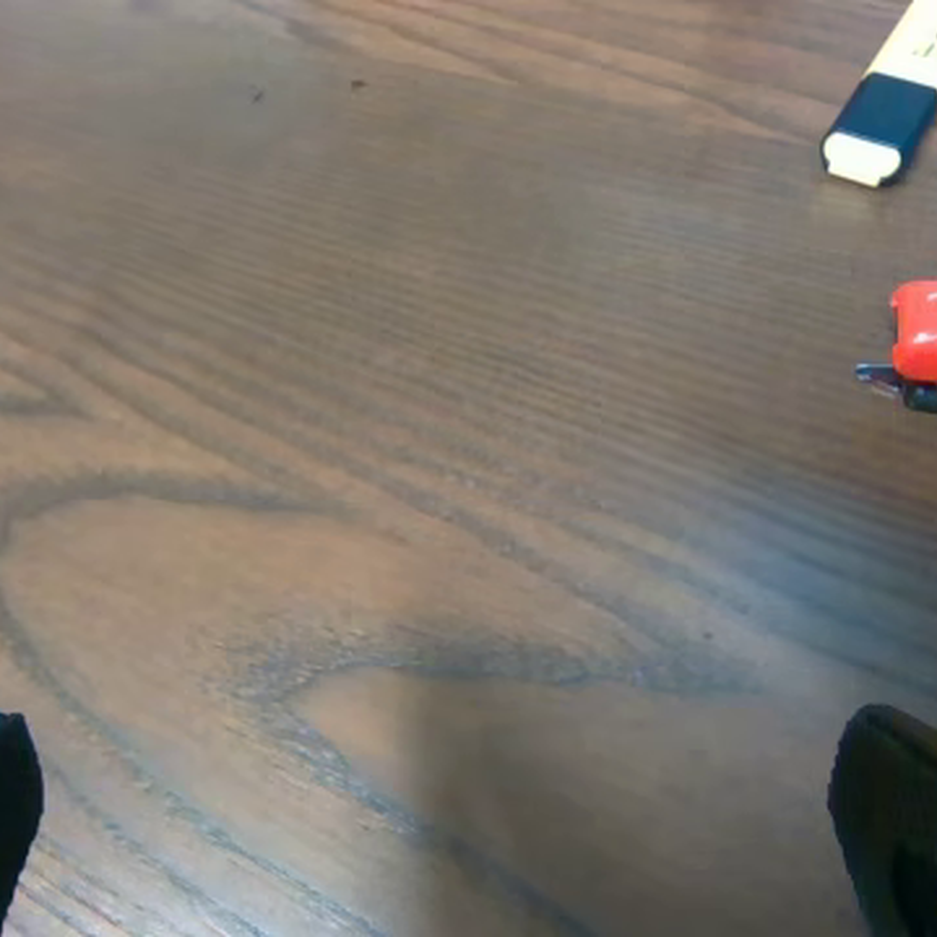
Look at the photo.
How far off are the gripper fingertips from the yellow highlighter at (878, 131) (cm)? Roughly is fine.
24cm
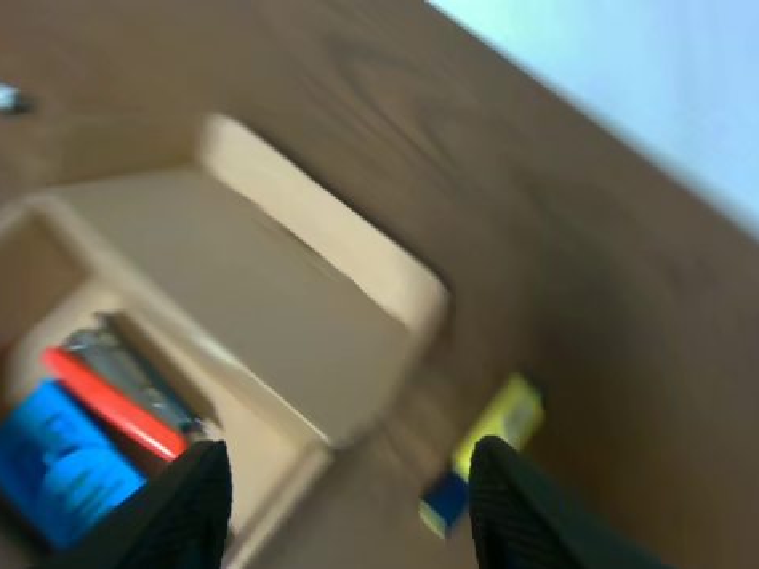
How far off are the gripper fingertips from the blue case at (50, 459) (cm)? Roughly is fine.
25cm
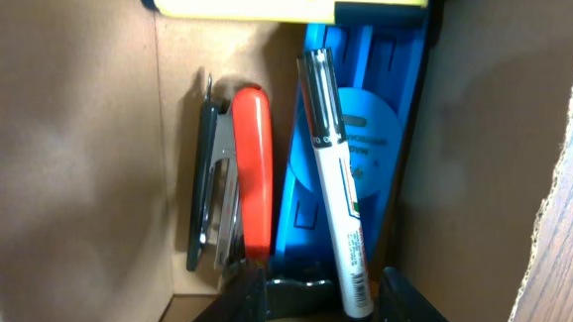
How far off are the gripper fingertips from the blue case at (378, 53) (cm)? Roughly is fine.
10cm
